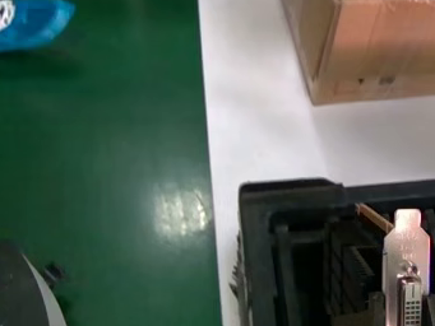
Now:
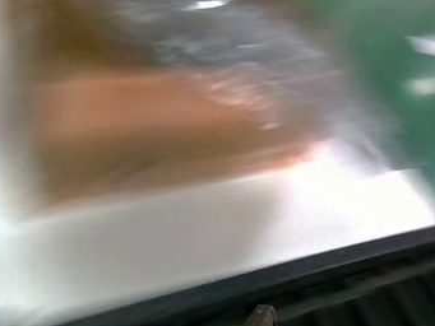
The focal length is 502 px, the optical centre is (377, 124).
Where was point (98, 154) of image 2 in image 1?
[373, 62]
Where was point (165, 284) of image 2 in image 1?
[415, 175]
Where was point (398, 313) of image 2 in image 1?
out of view
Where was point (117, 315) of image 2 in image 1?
[408, 188]
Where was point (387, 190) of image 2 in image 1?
out of view
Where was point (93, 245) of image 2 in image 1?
[362, 135]
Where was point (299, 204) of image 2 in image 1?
out of view
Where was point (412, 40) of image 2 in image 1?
out of view
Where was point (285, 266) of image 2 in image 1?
out of view
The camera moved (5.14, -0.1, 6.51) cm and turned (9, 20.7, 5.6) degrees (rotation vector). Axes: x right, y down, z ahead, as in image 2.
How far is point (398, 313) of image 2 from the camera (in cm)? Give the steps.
In image 1: out of view, so can't triangulate
Depth ≈ 41.7 cm
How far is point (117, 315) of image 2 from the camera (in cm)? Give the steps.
In image 1: (408, 188)
Lens distortion: small
Corrected for the turn = (408, 188) rotated by (-9, -20.7, -5.6) degrees = (231, 282)
Parallax in x = 231 − 117 = 114 px
Pixels from centre = 231 − 377 = -146 px
Depth = (focal length × move right − pixels from centre × move ahead) / parallax = (502 × 5.14 − (-146) × 6.51) / 114 = (2580.28 − (-950.46)) / 114 = 3530.74 / 114 = 31.0 cm
